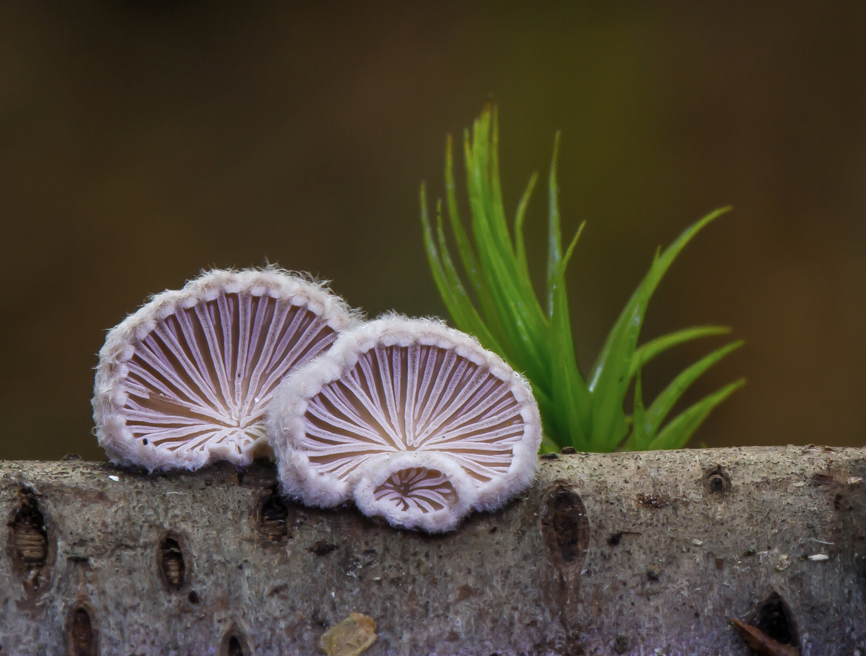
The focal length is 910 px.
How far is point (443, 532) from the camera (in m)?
0.036
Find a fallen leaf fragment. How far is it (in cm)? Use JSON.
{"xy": [762, 641], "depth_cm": 3.6}
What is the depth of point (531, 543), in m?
0.037
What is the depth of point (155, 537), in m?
0.036
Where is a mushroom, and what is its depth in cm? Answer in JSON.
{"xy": [405, 426], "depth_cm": 3.7}
